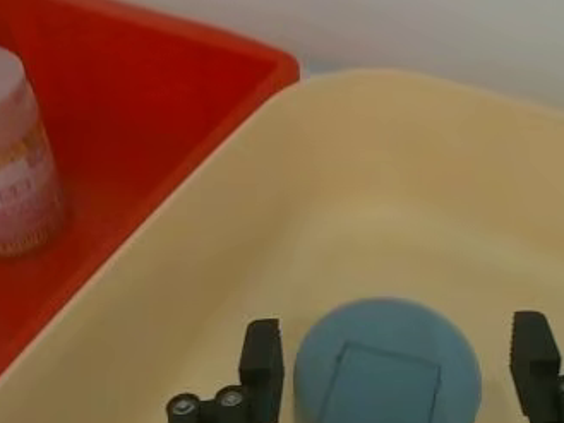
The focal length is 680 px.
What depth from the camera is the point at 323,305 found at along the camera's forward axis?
0.30m

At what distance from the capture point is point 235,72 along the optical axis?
1.053 feet

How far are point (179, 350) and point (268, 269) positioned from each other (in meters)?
0.06

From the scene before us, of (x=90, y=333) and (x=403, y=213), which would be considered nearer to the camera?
(x=90, y=333)

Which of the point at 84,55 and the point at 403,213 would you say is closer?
the point at 403,213

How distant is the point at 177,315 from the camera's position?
256mm

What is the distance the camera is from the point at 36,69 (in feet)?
1.27

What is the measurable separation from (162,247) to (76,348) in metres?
0.04

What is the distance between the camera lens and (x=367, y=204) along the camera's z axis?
327 millimetres

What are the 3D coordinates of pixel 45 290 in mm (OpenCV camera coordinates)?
(-101, 34, 307)

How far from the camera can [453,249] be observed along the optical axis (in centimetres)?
31.5

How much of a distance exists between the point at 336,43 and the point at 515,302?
0.680 feet

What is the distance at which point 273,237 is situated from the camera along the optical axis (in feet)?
1.00

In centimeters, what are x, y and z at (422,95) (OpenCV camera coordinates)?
(6.1, -5.1, 28.7)

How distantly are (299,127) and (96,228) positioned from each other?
0.367ft

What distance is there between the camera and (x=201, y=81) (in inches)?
13.19

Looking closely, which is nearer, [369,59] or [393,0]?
[393,0]

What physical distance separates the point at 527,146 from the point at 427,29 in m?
0.13

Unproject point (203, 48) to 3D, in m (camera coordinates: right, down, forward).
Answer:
(-0.036, -0.077, 0.322)

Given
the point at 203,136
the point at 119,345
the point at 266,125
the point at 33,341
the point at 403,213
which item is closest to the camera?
the point at 33,341

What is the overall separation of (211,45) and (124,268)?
0.14 m

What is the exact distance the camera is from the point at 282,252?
309 millimetres

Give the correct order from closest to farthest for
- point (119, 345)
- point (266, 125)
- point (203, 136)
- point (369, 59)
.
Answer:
point (119, 345), point (266, 125), point (203, 136), point (369, 59)
